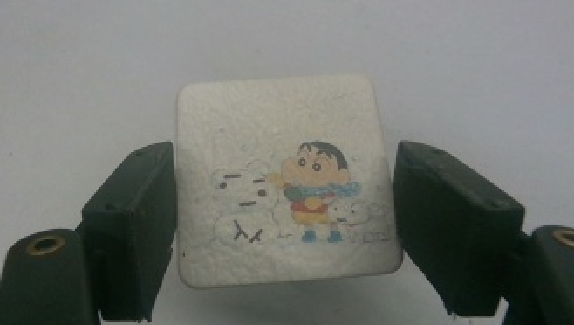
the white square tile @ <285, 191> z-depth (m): 0.088
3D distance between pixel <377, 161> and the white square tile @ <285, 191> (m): 0.024
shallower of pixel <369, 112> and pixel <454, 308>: pixel <454, 308>
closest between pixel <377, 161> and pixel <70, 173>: pixel <377, 161>
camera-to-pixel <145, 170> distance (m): 0.078
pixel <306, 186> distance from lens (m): 0.089
